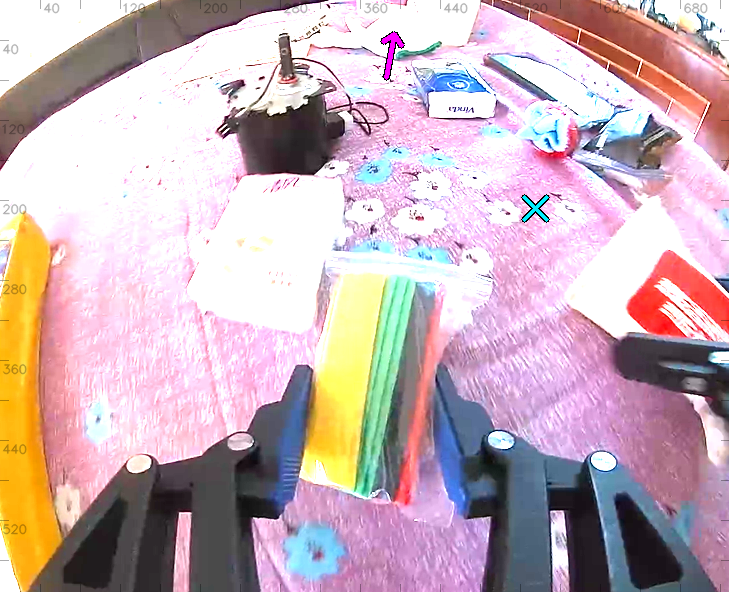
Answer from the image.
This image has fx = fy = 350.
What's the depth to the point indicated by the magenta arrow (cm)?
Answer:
29.7
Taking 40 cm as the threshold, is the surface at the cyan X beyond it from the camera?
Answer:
No.
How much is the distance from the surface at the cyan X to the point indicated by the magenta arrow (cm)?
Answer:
26.7
